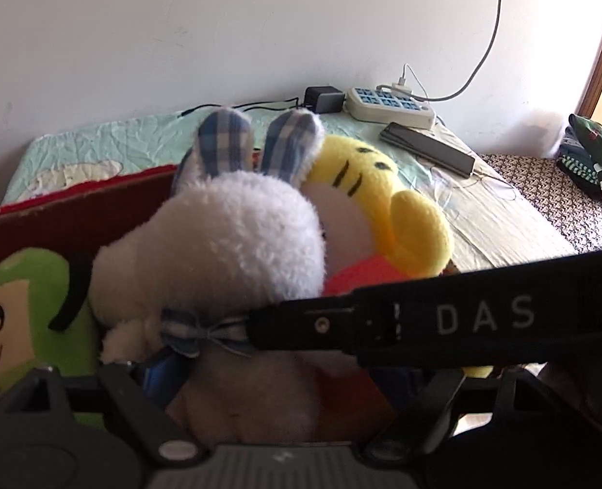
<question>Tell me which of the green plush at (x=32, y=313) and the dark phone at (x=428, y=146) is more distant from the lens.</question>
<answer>dark phone</answer>
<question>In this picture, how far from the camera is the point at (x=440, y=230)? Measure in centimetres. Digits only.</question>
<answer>15.9</answer>
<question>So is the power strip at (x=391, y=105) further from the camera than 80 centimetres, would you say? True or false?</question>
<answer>False.</answer>
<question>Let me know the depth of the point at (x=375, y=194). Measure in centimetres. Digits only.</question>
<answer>16.8</answer>
